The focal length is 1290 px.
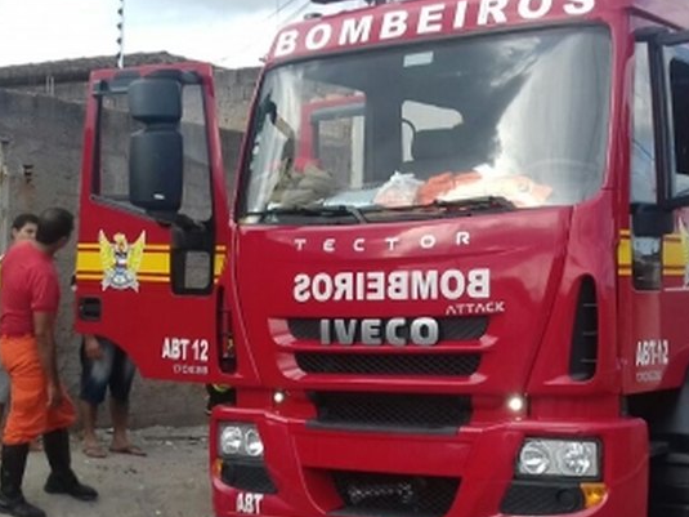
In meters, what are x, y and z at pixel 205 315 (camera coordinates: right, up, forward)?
(-0.83, -0.34, 7.72)

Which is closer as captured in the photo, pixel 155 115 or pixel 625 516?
pixel 625 516

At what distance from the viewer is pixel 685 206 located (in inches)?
209

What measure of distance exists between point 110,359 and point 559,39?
14.8 ft

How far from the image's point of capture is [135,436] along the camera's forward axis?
31.6 ft

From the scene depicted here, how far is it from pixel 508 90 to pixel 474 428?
4.69 ft

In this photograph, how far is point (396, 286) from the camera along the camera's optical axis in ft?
17.2

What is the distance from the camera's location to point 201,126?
8.62 m

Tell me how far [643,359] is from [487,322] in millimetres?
652

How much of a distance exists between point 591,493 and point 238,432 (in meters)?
1.70

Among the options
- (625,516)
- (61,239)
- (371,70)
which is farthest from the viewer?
(61,239)

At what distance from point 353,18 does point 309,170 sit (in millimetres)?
764

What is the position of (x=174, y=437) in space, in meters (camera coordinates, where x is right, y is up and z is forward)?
(-1.28, -1.35, 9.73)

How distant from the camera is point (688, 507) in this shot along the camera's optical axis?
17.2ft

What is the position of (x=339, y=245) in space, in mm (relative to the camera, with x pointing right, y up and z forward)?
(-21, 54, 5419)

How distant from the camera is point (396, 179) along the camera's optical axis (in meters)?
5.59

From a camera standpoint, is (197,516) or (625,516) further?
(197,516)

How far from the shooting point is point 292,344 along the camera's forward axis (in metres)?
5.55

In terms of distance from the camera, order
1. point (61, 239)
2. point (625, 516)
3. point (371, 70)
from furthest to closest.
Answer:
point (61, 239) > point (371, 70) > point (625, 516)

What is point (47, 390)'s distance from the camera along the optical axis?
6.89 m

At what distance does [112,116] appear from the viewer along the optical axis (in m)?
9.57

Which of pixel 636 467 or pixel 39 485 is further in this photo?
pixel 39 485

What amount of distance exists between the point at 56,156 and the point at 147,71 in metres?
3.07
